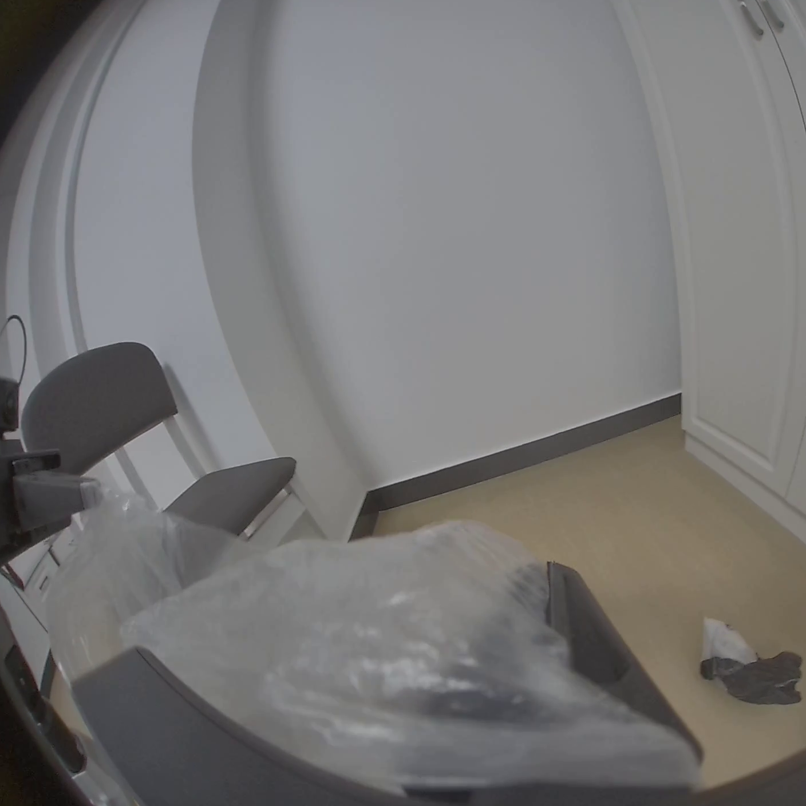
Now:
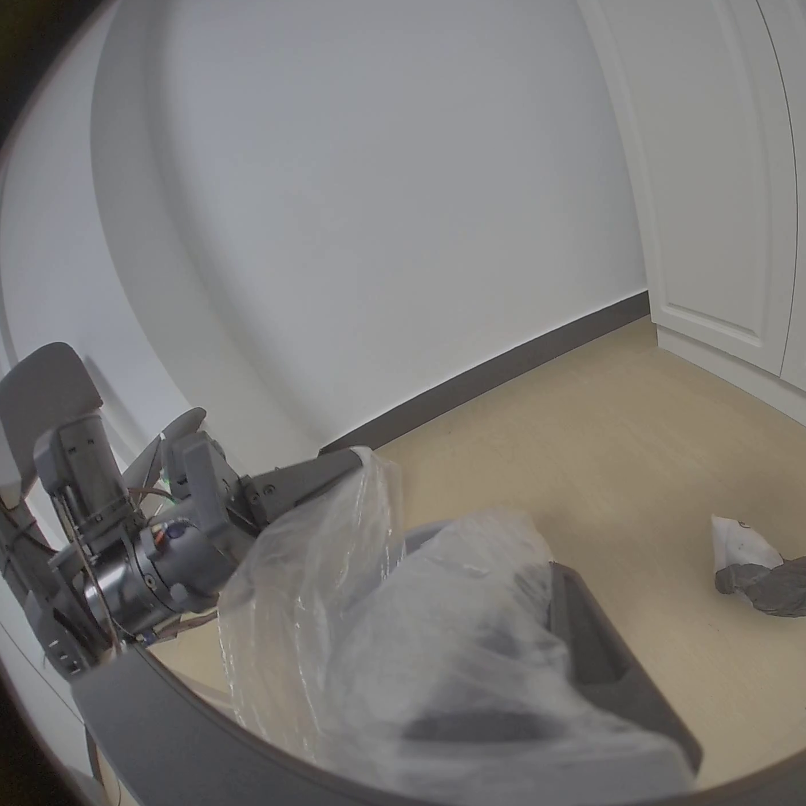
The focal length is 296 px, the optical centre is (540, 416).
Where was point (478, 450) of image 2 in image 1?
[514, 523]
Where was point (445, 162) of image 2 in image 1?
[521, 265]
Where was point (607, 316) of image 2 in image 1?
[642, 413]
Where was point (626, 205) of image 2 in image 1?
[672, 316]
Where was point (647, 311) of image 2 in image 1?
[678, 415]
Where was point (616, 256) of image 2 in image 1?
[657, 361]
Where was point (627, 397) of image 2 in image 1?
[650, 496]
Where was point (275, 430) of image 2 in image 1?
[334, 469]
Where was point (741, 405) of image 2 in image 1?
[749, 516]
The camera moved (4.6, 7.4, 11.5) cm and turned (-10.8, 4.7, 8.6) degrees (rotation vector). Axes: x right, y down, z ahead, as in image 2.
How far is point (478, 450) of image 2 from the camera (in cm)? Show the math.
In image 1: (514, 523)
Lens distortion: small
With the camera's turn undone = (514, 523) rotated by (10.8, -4.7, -8.6) degrees = (503, 468)
Shift in x = 503 - 478 = 25 px
Pixels from centre = 503 - 540 = -37 px
Depth = (focal length · move right - pixels from centre · move ahead) / shift = (296 · 4.6 - (-37) · 11.5) / 25 = (1361.6 - (-425.5)) / 25 = 1787.1 / 25 = 71.5 cm
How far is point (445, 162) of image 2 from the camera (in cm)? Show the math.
In image 1: (521, 265)
Lens distortion: too large to triangulate
Depth ≈ 56.5 cm
